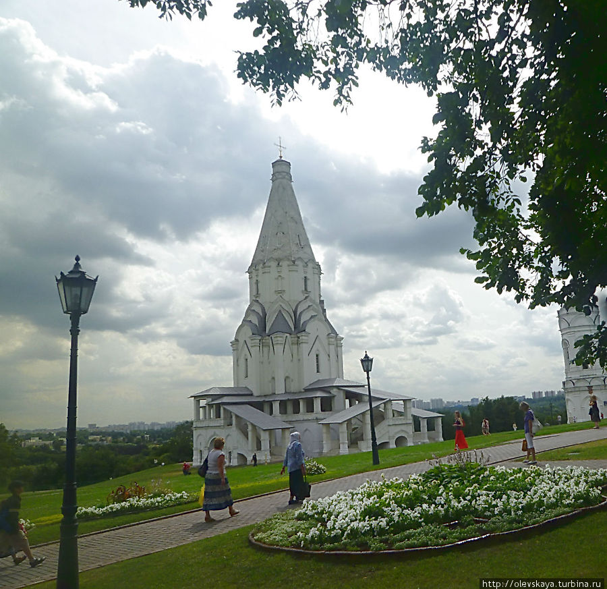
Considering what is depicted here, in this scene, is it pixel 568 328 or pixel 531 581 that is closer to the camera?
pixel 531 581

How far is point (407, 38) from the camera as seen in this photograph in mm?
7742

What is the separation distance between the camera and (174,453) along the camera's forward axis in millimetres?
48719

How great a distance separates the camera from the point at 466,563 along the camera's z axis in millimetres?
6109

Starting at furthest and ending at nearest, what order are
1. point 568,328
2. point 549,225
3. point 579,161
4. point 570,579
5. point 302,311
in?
point 302,311 → point 568,328 → point 549,225 → point 579,161 → point 570,579

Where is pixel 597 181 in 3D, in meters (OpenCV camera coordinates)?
(3.90, -1.51, 7.21)

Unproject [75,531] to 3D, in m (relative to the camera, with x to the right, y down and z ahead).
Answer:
(-3.05, 3.17, 7.26)

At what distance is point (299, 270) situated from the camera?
49.8 metres

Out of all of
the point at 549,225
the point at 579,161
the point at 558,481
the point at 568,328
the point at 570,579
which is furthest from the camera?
the point at 568,328

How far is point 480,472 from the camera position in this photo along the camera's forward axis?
10438 millimetres

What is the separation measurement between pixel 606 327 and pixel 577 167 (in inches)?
115

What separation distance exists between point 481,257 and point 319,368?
40.9 m

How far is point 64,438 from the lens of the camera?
800 centimetres

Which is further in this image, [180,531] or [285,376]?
[285,376]

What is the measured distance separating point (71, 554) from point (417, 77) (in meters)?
8.06

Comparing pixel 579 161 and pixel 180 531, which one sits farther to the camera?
pixel 180 531

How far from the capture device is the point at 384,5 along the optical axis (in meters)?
7.56

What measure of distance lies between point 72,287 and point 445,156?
5.50 m

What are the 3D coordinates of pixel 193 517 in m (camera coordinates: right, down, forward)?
(-2.36, 4.77, 11.62)

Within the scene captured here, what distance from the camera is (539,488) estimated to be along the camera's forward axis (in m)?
8.73

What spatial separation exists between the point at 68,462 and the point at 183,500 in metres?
7.15

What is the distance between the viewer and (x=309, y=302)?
4947 cm

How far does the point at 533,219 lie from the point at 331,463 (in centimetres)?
1786
